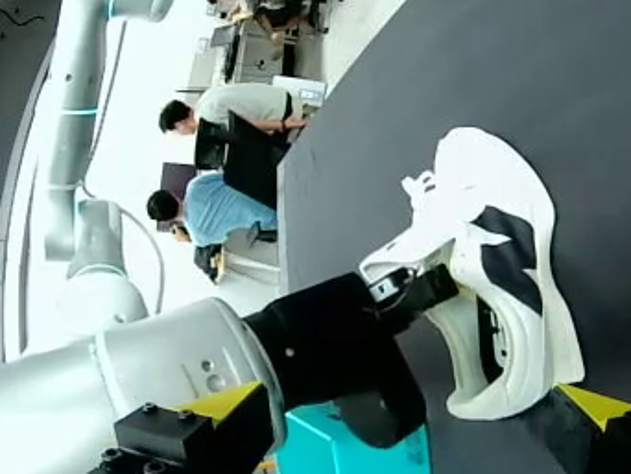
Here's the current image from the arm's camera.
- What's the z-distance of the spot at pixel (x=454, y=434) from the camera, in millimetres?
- 422 mm
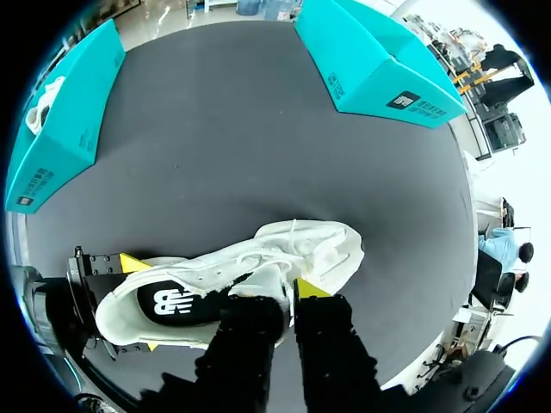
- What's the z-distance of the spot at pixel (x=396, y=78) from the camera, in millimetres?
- 165 mm
